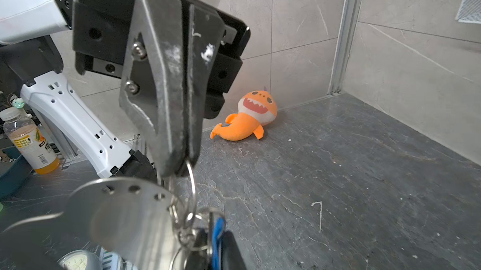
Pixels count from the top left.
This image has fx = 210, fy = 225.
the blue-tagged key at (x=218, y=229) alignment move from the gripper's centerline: 2 mm right, then 14 mm up
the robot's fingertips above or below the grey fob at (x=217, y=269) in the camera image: above
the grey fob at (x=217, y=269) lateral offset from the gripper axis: 2 mm right
